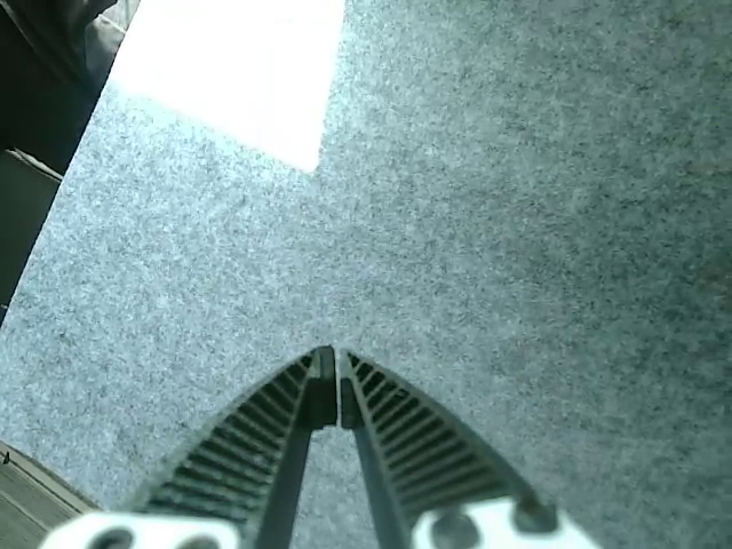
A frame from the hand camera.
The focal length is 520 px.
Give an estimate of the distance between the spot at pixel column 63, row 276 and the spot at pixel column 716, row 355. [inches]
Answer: 13.6
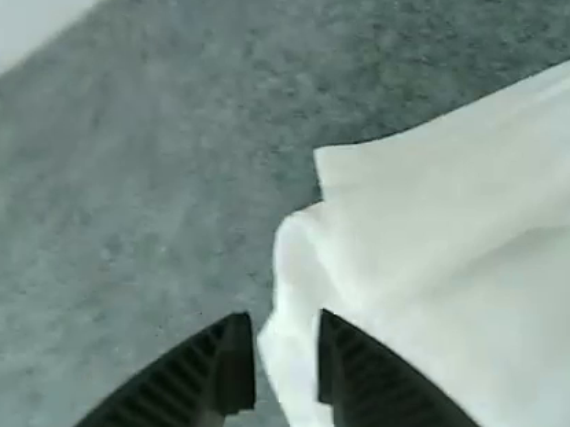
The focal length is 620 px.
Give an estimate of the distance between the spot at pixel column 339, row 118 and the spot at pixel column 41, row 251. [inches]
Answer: 5.4
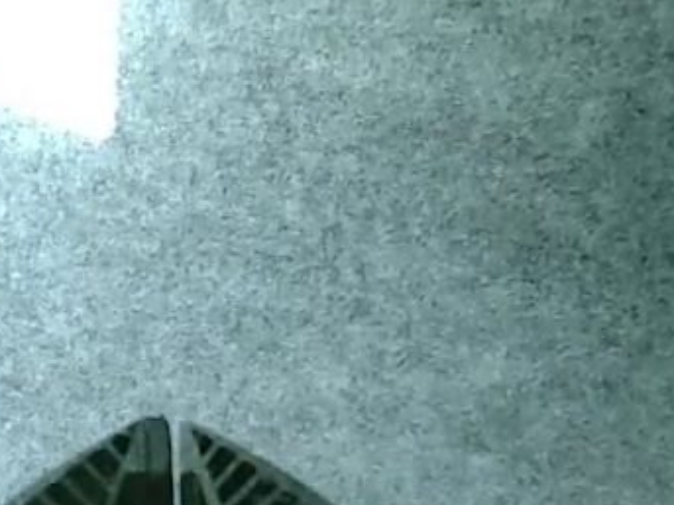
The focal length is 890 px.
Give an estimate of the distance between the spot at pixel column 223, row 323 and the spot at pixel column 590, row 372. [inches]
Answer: 4.0
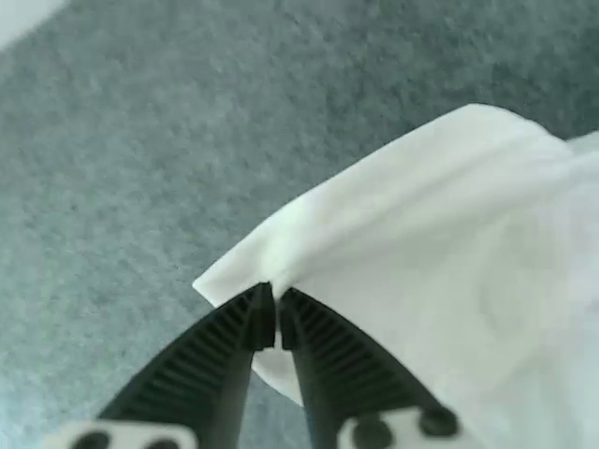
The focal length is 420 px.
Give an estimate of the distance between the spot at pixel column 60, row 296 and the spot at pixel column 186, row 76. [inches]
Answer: 6.0
